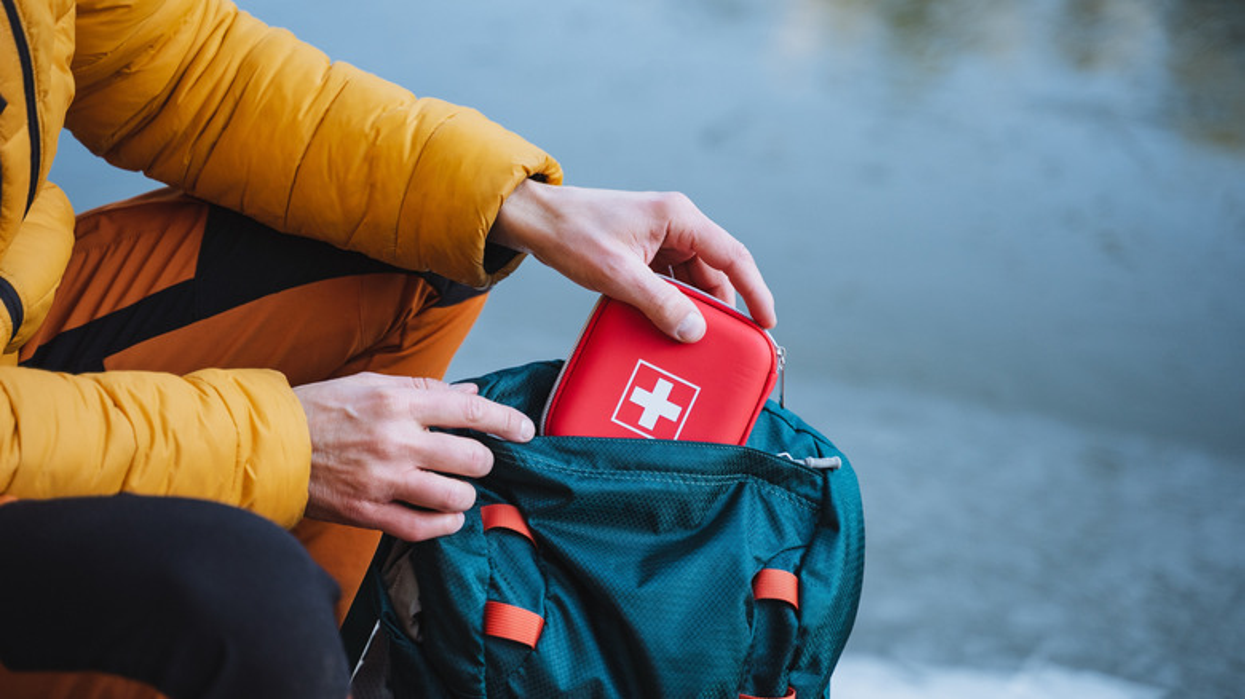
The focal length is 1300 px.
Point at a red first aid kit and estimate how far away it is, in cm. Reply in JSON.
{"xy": [663, 375], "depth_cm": 77.3}
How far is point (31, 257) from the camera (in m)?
0.725
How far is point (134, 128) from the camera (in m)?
0.817
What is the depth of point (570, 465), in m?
0.739
